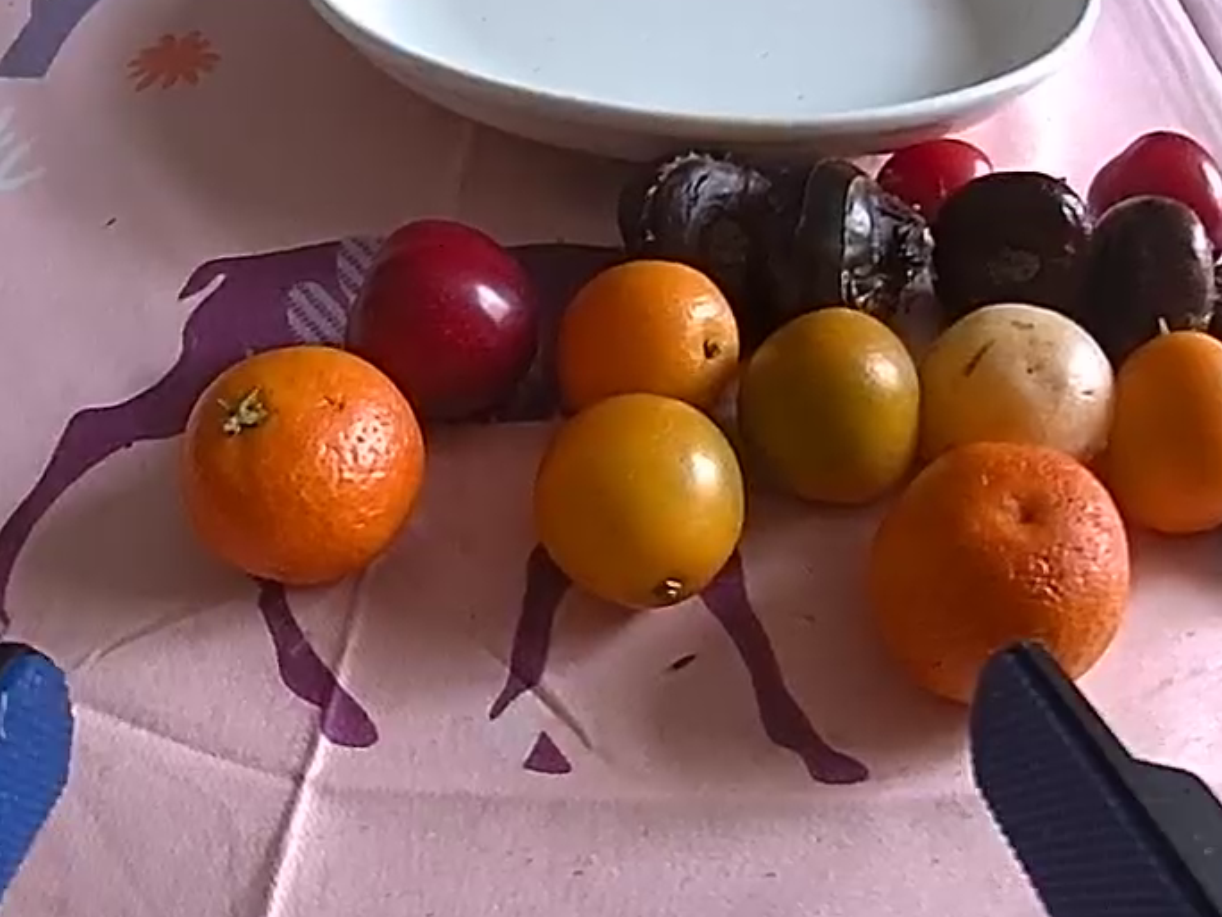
(1) If the big orange at (299,442) slides right in the image, does the sideways gap between it and the pale yellow fruit at (1024,378) get smaller?
Solution: yes
(2) Mirror the photo across its vertical centre line. From the pale yellow fruit at (1024,378), which way is the big orange at (299,442) now, left or right?
Solution: right
